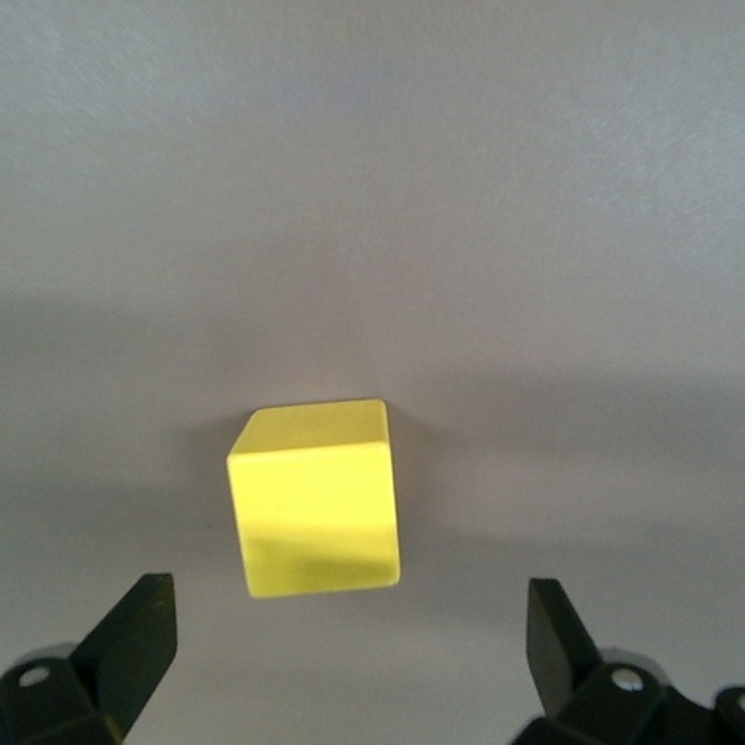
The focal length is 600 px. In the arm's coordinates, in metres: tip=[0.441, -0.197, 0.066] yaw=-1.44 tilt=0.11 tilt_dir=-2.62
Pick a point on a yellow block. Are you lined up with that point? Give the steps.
Yellow block: at (317, 495)
Where the gripper would land: (357, 542)
Error right in the picture ≈ -0.012 m
Error up in the picture ≈ 0.016 m
Picture right, in the arm's axes = (cos(yaw), sin(yaw)) = (cos(-1.44), sin(-1.44)) = (0.130, -0.991)
Picture up, in the arm's axes = (-sin(yaw), cos(yaw)) = (0.991, 0.130)
Move = error right × picture right + error up × picture up = -0.012 × (0.130, -0.991) + 0.016 × (0.991, 0.130) = (0.014, 0.014) m
Goal = tip + move = (0.441, -0.197) + (0.014, 0.014) = (0.455, -0.183) m
Distance to move = √(0.014² + 0.014²) = 0.01980 m
Lined up (within 0.02 m)? 0.01980 < 0.02, so yes
